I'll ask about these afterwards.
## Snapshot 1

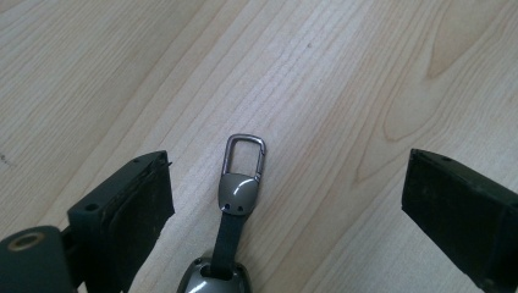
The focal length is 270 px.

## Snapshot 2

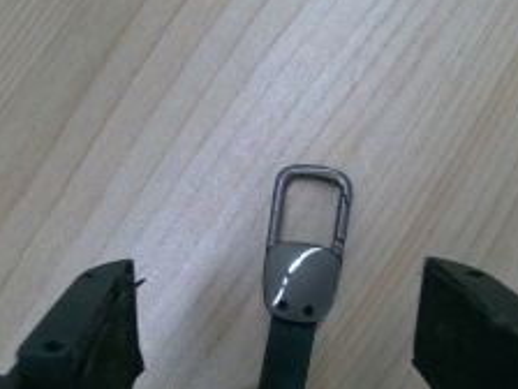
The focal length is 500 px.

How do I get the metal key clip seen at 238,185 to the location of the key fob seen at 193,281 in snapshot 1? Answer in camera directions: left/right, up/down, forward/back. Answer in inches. left by 0.8 inches; down by 1.8 inches; back by 0.4 inches
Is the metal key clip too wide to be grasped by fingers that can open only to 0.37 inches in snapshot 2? yes
